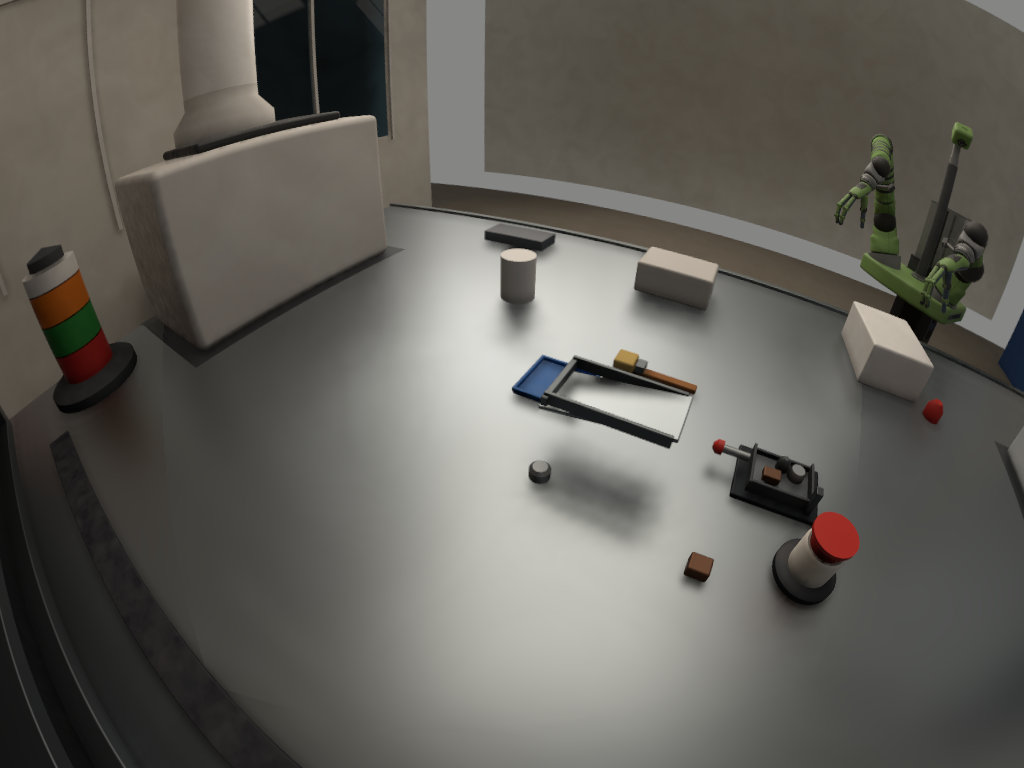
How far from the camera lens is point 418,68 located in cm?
385.1

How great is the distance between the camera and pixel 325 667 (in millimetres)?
464

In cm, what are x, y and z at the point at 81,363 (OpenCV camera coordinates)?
(-119.3, -5.7, 82.3)

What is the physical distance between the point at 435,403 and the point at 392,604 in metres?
0.435

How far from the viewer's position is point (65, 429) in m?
0.759

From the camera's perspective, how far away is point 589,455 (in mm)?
787

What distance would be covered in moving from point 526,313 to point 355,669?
3.122 feet

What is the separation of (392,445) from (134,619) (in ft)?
1.843

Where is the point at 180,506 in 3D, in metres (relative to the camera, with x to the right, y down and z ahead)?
(-0.610, 0.226, 0.641)

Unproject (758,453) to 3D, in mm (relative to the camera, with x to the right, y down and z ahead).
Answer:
(470, 132, 753)

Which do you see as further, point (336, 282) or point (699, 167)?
point (699, 167)

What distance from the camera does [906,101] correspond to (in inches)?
125.58

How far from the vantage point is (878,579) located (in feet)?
1.741

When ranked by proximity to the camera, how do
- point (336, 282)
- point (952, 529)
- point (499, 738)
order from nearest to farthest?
point (499, 738), point (952, 529), point (336, 282)

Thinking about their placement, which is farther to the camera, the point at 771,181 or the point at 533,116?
the point at 533,116

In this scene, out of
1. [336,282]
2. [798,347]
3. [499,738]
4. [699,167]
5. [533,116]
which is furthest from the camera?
[533,116]

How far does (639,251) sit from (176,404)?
161.5 centimetres

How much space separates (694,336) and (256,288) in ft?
4.065

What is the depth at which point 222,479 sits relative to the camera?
2.304 ft

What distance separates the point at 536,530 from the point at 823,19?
21.764 feet

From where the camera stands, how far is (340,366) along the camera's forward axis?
992 mm

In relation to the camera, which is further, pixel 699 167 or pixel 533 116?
pixel 533 116

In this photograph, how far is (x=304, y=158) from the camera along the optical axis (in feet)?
3.593
